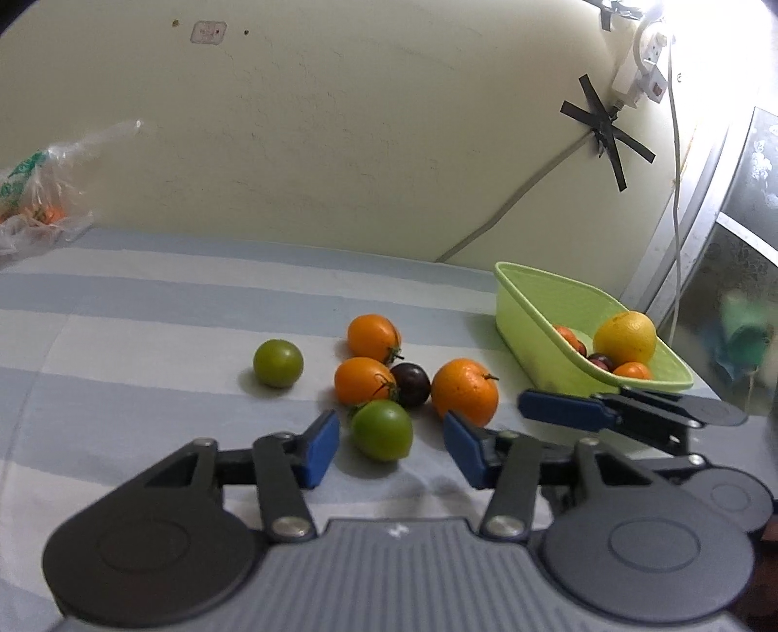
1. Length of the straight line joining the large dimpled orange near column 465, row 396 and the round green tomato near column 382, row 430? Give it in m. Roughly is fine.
0.05 metres
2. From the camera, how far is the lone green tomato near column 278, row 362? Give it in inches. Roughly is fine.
7 inches
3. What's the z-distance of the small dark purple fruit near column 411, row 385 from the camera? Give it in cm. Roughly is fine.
20 centimetres
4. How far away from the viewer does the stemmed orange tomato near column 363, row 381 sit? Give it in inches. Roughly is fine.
7 inches
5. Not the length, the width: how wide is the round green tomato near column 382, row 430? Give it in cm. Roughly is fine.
3 centimetres
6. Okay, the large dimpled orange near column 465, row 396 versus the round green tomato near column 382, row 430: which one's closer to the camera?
the round green tomato
